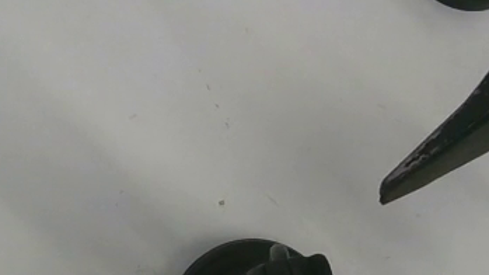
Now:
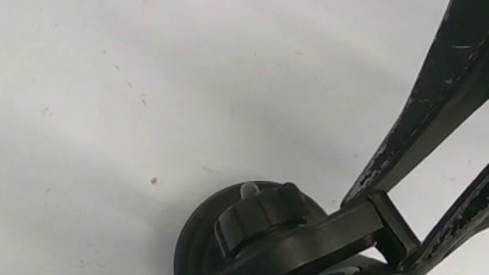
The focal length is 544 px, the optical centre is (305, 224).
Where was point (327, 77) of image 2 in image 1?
[405, 134]
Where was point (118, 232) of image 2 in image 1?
[178, 245]
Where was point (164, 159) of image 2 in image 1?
[235, 183]
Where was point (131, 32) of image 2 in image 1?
[227, 57]
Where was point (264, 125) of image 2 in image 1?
[336, 169]
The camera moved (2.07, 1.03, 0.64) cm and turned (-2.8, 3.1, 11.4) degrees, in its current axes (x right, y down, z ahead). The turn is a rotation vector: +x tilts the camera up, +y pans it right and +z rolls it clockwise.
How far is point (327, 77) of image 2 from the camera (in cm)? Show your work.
In image 1: (405, 134)
Lens distortion: small
Corrected for the turn = (405, 134) rotated by (2.8, -3.1, -11.4) degrees = (354, 92)
Disparity in x = 354 - 327 = 27 px
Pixels from centre = 354 - 305 = 49 px
Depth = (focal length * move right - pixels from centre * move ahead) / disparity = (544 * 2.07 - 49 * 0.64) / 27 = (1126.08 - 31.36) / 27 = 1094.72 / 27 = 40.5 cm
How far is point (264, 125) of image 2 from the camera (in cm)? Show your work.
In image 1: (336, 169)
Lens distortion: small
Corrected for the turn = (336, 169) rotated by (2.8, -3.1, -11.4) degrees = (293, 140)
Disparity in x = 293 - 264 = 29 px
Pixels from centre = 293 - 305 = -12 px
Depth = (focal length * move right - pixels from centre * move ahead) / disparity = (544 * 2.07 - (-12) * 0.64) / 29 = (1126.08 - (-7.68)) / 29 = 1133.76 / 29 = 39.1 cm
